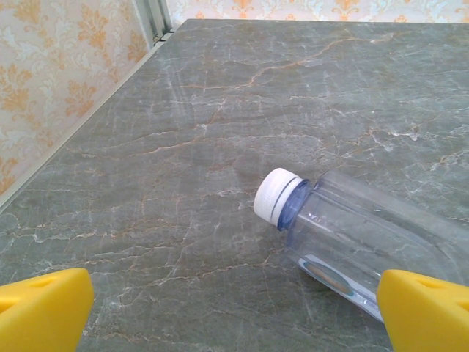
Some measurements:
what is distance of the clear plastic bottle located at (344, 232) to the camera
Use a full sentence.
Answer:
The camera sees the clear plastic bottle located at (344, 232) at a depth of 13.1 centimetres.
